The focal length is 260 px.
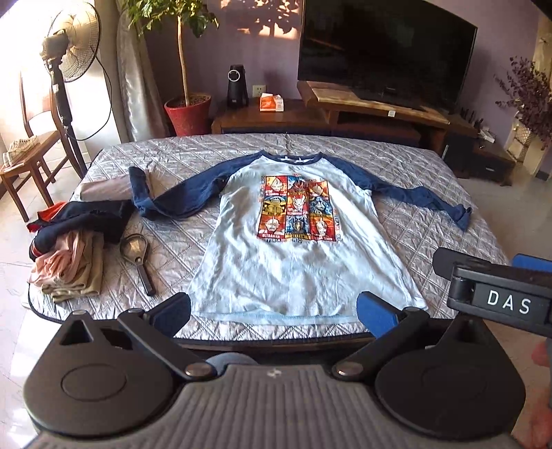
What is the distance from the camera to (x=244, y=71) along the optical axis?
115.1cm

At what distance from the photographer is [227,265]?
43.8 centimetres

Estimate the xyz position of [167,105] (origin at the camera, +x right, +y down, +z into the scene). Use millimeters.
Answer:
(-531, -640, 1113)

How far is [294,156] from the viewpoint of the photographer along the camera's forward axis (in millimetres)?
680

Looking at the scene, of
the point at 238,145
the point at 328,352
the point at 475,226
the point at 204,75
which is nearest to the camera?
the point at 328,352

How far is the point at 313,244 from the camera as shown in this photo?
0.487 meters

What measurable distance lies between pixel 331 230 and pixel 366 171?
24.7cm

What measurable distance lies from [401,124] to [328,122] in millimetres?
445

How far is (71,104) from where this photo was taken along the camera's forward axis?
3.077ft

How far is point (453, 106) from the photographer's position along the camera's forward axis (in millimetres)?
1148

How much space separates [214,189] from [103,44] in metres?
1.114

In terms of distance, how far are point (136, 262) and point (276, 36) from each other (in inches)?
56.02

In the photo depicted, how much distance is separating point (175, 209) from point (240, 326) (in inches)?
11.30

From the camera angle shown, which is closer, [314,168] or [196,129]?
[314,168]

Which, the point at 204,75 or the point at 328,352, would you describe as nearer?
the point at 328,352

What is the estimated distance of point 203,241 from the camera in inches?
18.65

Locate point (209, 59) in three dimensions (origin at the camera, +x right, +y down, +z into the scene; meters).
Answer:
(-0.375, -1.035, 1.258)

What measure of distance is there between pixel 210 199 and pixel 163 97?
119.7 cm

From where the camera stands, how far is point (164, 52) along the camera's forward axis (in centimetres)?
112.6

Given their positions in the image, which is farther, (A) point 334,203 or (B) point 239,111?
(B) point 239,111

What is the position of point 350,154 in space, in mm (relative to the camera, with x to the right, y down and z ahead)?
(234, -231, 720)

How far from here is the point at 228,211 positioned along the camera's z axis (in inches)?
20.86

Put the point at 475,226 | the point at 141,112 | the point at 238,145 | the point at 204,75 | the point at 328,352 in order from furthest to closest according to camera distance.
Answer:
the point at 204,75
the point at 141,112
the point at 238,145
the point at 475,226
the point at 328,352
